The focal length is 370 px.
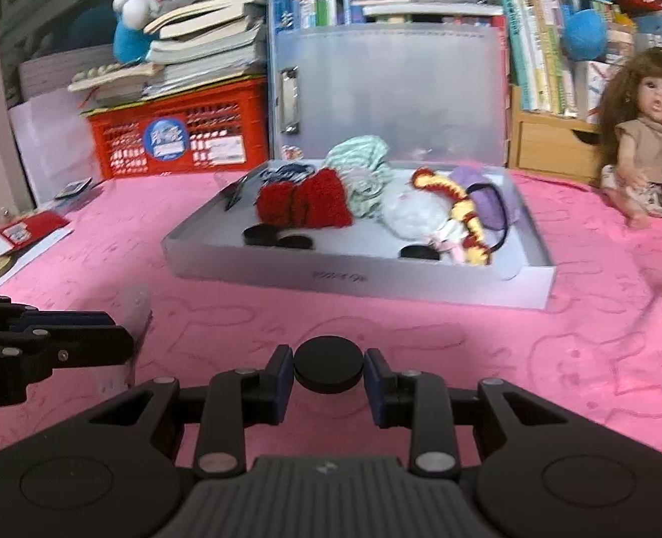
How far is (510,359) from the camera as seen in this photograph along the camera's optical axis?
19.7 centimetres

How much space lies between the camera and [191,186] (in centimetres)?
51.8

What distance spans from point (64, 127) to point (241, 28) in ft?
1.280

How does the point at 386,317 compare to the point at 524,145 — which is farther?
the point at 524,145

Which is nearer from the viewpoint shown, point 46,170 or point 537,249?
point 537,249

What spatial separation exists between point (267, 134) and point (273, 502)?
57.1 cm

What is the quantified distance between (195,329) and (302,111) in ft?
1.218

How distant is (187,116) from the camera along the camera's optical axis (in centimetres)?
54.7

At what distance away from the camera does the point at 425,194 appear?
31.3 cm

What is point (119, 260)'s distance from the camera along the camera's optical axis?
33.7cm

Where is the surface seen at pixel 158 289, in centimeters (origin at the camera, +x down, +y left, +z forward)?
(1.7, 14.4, 28.8)

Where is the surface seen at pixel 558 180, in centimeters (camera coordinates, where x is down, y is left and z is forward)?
(-12.2, -31.4, 43.5)

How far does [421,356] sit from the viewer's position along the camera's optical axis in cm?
20.8

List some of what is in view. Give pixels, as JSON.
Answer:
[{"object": "black-lidded jar", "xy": [328, 365]}]

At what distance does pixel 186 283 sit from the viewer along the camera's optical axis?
0.953 ft

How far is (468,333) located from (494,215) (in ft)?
0.420

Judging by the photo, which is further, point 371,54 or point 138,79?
point 138,79

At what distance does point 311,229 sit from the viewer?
0.353 m
